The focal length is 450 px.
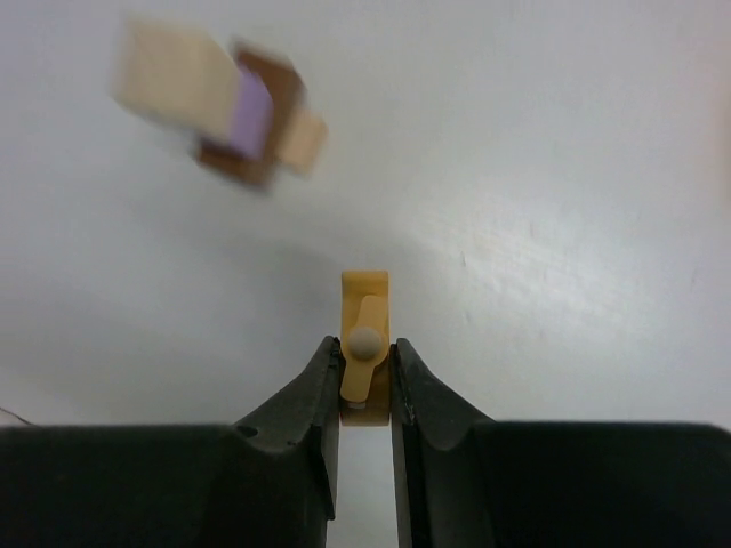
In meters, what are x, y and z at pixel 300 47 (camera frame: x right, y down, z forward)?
(-0.038, -0.124, 0.240)

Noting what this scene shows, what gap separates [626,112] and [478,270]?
110 millimetres

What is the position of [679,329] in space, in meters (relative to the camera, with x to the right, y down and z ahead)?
(0.160, 0.027, 0.231)

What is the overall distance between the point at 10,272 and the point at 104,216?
0.225 feet

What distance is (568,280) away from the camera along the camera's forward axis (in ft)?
0.771

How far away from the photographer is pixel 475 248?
0.783 feet

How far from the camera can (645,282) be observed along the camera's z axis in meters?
0.231

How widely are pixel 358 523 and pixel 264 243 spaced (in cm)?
16.7

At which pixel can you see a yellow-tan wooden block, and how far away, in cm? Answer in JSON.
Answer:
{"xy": [366, 331], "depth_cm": 12.0}

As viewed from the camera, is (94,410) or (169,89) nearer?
(169,89)

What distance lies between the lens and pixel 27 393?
0.266 m

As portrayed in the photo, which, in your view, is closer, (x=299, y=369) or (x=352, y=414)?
(x=352, y=414)

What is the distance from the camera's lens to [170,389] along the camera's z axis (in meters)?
0.259

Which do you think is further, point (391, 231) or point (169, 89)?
point (391, 231)

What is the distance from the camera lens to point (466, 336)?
242 mm

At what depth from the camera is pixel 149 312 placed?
0.844ft

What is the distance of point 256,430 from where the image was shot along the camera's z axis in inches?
2.97

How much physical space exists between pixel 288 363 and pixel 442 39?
19.3 centimetres
